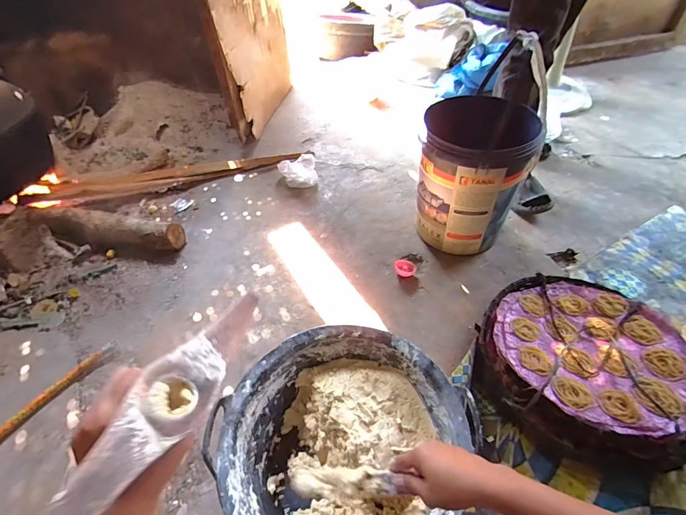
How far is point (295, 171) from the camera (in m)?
1.355
